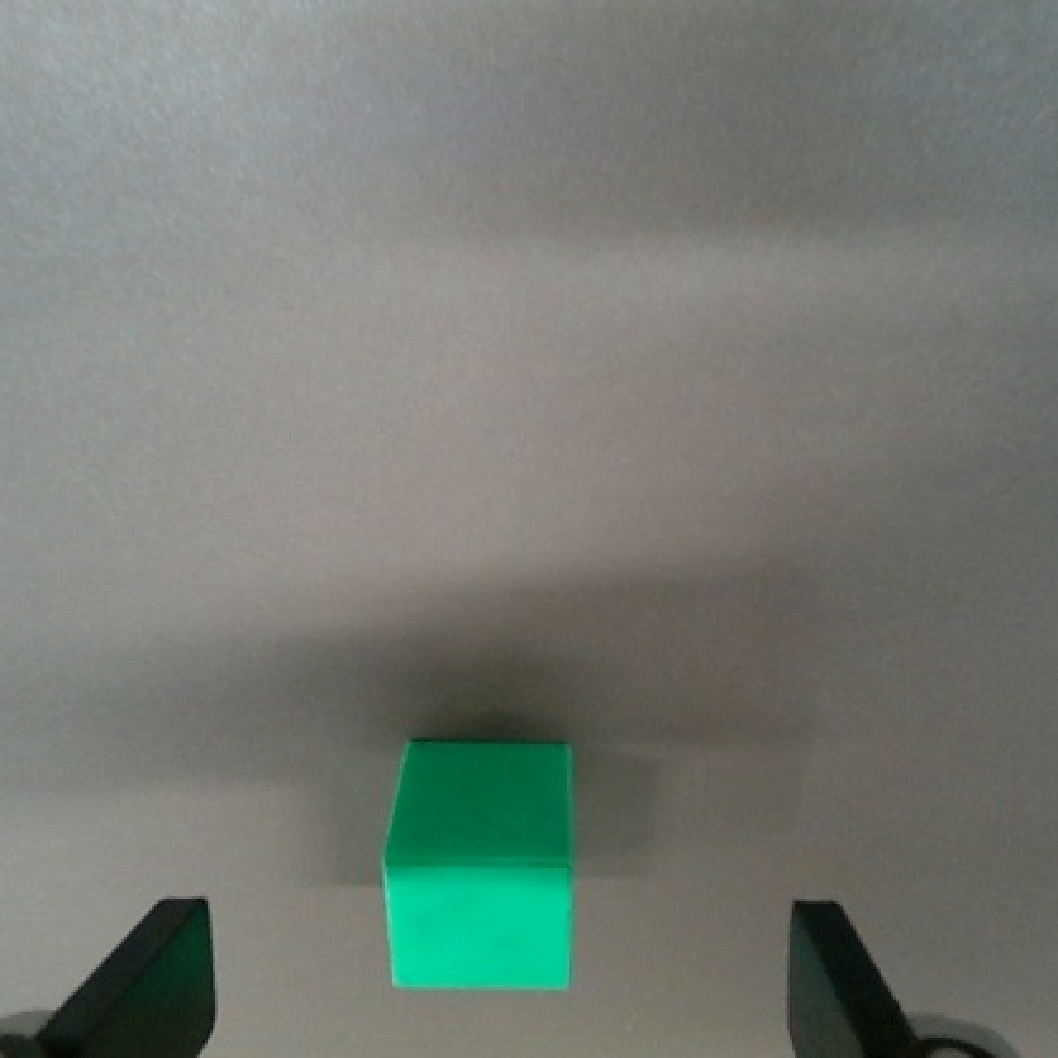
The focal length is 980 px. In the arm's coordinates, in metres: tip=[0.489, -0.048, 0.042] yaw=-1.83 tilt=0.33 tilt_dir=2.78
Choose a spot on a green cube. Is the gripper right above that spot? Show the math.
Green cube: at (479, 864)
Spot straight below the gripper: (508, 913)
Gap right in the image ≈ -0.005 m
Gap up in the image ≈ 0.010 m
Image right, in the arm's axes = (cos(yaw), sin(yaw)) = (cos(-1.83), sin(-1.83)) = (-0.256, -0.967)
Image up, in the arm's axes = (-sin(yaw), cos(yaw)) = (0.967, -0.256)
Move = gap right * image right + gap up * image up = -0.005 * (-0.256, -0.967) + 0.010 * (0.967, -0.256) = (0.011, 0.002) m
Target = tip + move = (0.489, -0.048) + (0.011, 0.002) = (0.500, -0.046) m
Distance to move = sqrt(0.011^2 + 0.002^2) = 0.011 m
Lined up (within 0.02 m)? 0.011 < 0.02, so yes
